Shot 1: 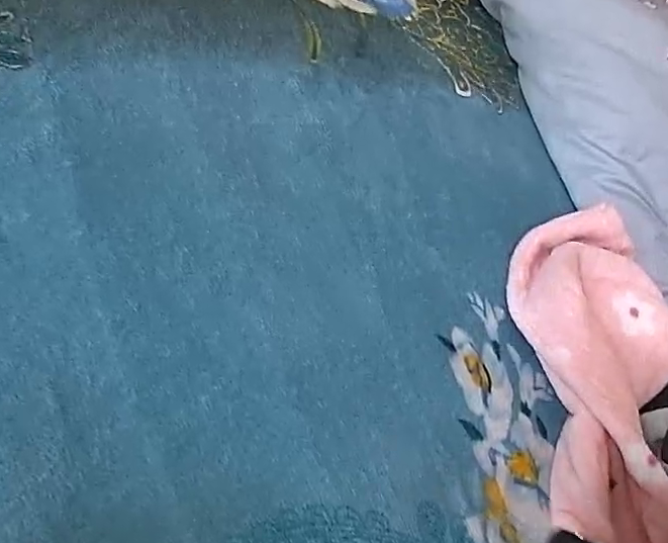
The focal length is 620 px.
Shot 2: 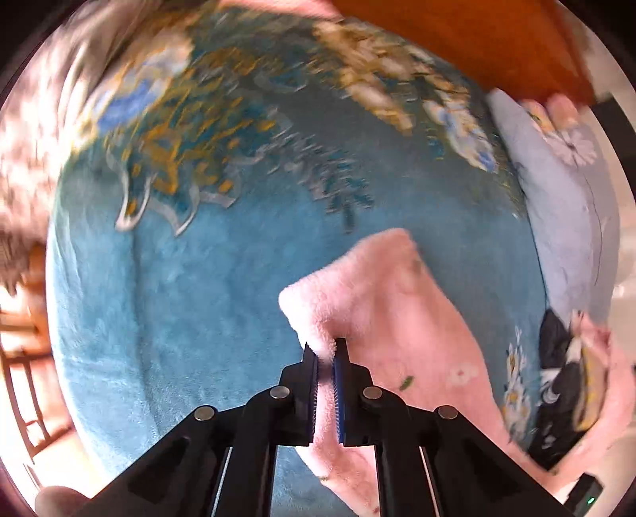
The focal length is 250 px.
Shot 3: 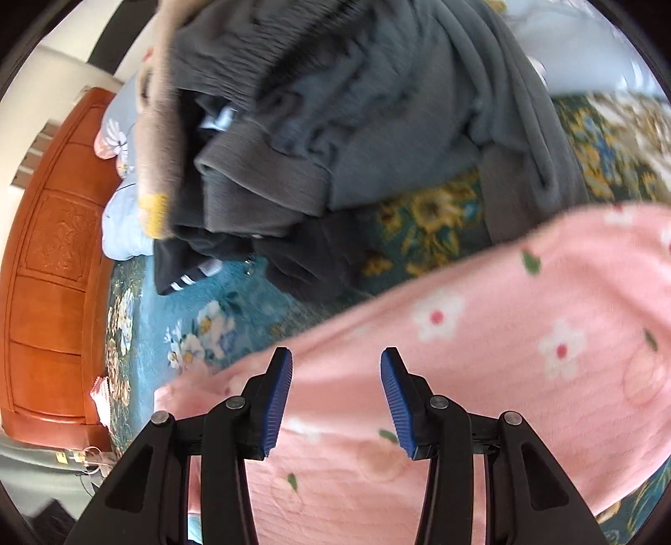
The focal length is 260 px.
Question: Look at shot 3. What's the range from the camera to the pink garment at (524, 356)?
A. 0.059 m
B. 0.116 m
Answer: B.

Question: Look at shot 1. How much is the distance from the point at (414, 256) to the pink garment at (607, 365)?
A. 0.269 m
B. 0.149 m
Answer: B.

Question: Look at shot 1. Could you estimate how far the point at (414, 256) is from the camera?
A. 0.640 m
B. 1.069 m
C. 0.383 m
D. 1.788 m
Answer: C.

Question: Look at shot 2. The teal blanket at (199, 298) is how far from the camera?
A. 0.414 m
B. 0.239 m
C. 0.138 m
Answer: C.

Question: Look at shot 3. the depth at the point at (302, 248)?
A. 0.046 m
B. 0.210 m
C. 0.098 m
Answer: B.

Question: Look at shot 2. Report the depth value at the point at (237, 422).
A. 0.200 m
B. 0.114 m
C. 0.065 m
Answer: C.

